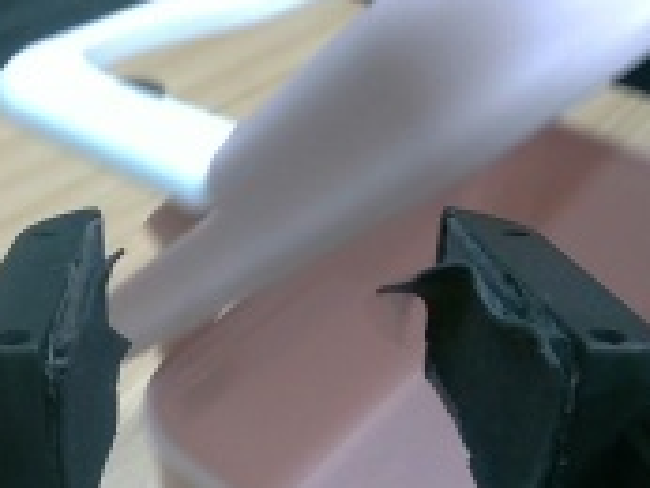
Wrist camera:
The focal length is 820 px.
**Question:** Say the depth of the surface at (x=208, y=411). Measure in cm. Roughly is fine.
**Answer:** 25 centimeters

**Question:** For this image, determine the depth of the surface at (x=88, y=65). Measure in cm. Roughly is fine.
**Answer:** 17 centimeters

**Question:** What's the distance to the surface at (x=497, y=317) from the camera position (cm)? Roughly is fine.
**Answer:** 9 centimeters

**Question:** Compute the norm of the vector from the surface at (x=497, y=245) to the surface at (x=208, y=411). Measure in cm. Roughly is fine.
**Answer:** 17 centimeters

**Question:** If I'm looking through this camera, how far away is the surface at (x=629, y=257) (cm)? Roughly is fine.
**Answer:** 34 centimeters

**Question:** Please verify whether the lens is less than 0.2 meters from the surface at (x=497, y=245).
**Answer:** yes

